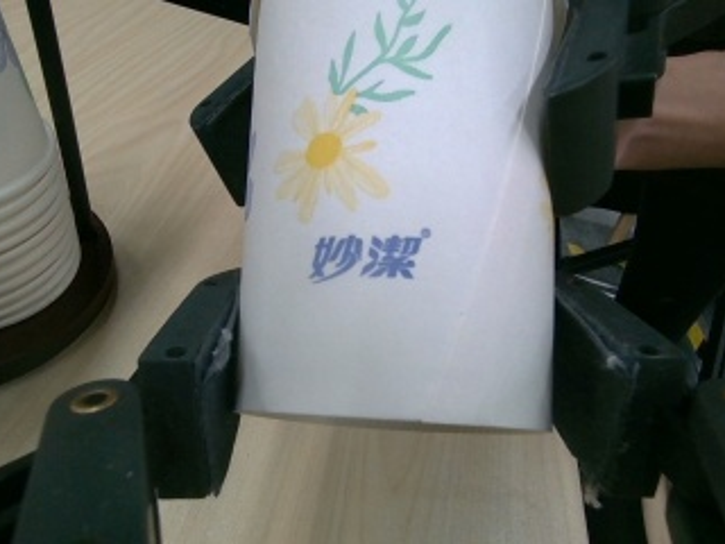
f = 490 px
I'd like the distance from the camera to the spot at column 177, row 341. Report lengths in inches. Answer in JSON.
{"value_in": 2.6}
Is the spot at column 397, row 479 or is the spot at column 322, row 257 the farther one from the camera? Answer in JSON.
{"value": "spot at column 397, row 479"}
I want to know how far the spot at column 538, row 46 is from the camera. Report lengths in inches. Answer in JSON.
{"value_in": 2.8}
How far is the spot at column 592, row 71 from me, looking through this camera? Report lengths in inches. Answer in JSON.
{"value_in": 3.0}
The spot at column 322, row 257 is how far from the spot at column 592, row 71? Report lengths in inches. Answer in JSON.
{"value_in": 2.0}
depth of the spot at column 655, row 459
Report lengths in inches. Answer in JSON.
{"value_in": 2.7}
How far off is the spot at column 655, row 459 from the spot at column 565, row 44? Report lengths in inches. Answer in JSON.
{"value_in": 2.5}
